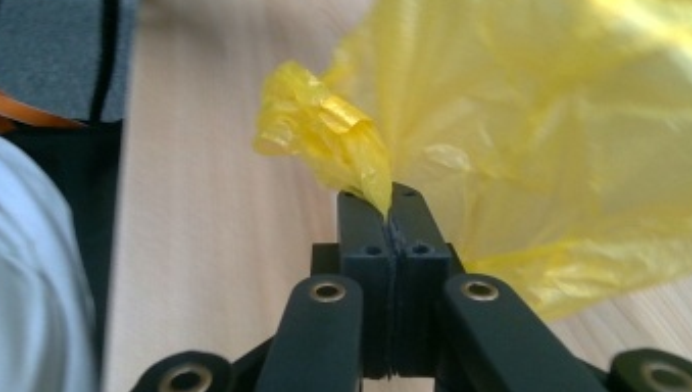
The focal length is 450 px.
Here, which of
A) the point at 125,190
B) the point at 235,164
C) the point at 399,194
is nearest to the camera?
the point at 399,194

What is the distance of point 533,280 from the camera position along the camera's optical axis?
0.472ft

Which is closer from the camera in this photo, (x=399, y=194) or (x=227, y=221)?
(x=399, y=194)

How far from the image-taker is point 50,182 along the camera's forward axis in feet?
0.829

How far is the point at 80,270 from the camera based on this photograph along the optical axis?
22.5 centimetres

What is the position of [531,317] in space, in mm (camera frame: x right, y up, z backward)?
(28, -18, -67)

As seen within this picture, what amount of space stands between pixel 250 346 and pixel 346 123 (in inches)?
4.17

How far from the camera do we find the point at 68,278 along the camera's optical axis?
21.7 centimetres

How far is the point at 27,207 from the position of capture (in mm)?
234

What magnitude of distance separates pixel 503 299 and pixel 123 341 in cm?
14.6

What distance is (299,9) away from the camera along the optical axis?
0.329 metres

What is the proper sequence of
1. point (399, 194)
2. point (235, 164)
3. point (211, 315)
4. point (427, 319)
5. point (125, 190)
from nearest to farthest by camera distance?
point (427, 319)
point (399, 194)
point (211, 315)
point (125, 190)
point (235, 164)

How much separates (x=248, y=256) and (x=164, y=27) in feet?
0.539

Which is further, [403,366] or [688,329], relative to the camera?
[688,329]

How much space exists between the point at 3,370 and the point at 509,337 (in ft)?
0.651

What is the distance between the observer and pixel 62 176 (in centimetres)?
25.3

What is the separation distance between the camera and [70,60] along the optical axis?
1.053 m

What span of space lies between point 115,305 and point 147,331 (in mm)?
17

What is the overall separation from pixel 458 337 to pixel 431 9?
0.110 meters

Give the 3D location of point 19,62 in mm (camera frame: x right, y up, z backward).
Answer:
(-765, 313, -1008)

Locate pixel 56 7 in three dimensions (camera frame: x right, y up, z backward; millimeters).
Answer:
(-773, 504, -1146)

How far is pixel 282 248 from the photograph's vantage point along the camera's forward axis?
0.677ft

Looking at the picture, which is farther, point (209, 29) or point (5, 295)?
point (209, 29)
